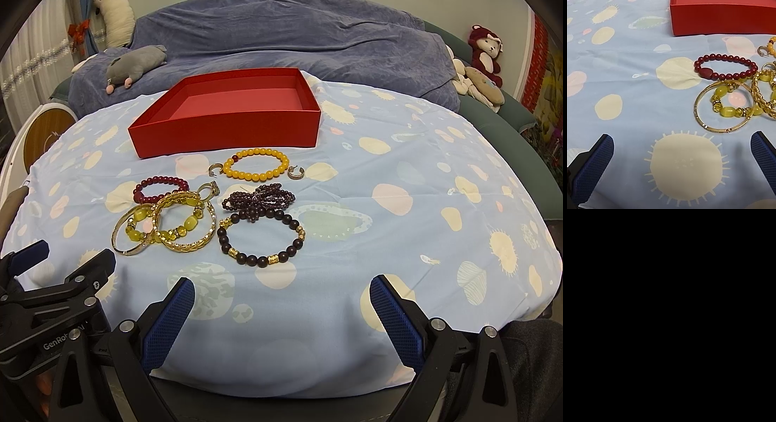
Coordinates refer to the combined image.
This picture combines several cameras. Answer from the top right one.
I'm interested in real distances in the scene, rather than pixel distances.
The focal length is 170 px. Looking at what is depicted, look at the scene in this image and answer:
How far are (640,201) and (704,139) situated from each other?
0.078 m

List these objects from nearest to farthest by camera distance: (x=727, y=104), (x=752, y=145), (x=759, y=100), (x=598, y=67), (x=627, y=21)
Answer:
(x=752, y=145) → (x=759, y=100) → (x=727, y=104) → (x=598, y=67) → (x=627, y=21)

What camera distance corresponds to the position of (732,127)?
148 mm

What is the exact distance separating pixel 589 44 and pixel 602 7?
6.10 inches

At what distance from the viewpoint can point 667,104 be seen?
17.0 cm

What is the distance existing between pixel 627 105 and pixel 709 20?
152 millimetres

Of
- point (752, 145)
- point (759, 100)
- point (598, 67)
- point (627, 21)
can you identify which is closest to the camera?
point (752, 145)

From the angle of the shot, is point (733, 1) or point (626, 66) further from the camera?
point (733, 1)

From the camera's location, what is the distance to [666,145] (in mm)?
147

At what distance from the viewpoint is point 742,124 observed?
0.147 meters

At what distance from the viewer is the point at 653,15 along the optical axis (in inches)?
10.71

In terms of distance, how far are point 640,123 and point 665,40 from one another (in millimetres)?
129

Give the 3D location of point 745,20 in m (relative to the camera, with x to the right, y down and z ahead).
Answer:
(0.103, -0.114, 0.196)

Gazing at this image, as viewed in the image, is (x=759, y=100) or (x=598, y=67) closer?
(x=759, y=100)

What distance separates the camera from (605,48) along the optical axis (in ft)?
0.773

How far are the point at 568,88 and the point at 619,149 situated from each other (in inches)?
4.81

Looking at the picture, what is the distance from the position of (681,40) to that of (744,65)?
9.4cm

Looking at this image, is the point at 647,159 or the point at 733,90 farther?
the point at 733,90

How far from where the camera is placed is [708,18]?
0.200 m

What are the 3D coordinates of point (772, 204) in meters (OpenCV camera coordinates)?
(0.080, 0.086, 0.102)

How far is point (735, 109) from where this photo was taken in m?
0.153

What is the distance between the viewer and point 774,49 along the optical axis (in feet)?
0.612

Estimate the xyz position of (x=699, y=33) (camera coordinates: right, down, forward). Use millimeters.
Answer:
(40, -101, 222)
